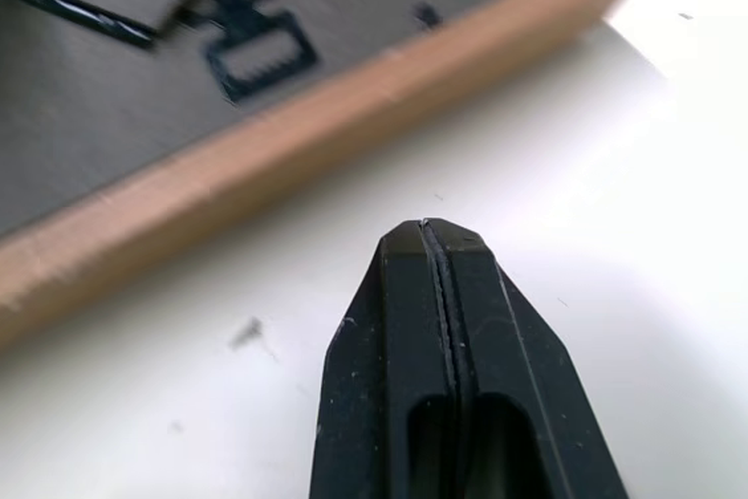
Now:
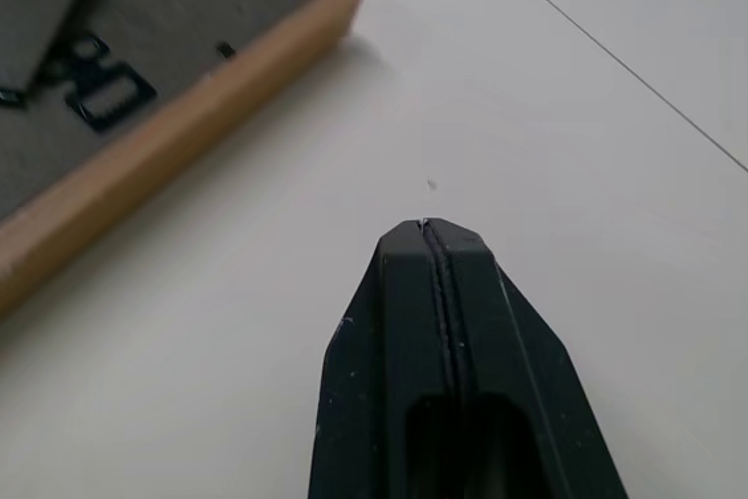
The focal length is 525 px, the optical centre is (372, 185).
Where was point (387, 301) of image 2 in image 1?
on the gripper
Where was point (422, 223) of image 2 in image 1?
on the gripper
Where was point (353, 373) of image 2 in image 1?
on the gripper
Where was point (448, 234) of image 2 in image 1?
on the gripper
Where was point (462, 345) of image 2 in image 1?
on the gripper
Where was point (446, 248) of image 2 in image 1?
on the gripper
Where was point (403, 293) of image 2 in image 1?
on the gripper
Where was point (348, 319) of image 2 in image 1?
on the gripper
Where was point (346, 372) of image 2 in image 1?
on the gripper
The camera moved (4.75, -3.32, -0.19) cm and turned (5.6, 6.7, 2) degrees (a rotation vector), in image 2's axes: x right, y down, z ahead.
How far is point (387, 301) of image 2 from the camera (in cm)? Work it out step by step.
Match in image 1: it moves with the camera, so can't triangulate
Estimated depth: about 6.7 cm
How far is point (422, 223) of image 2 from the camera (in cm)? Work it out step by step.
Match in image 1: it moves with the camera, so can't triangulate
Estimated depth: about 9.2 cm
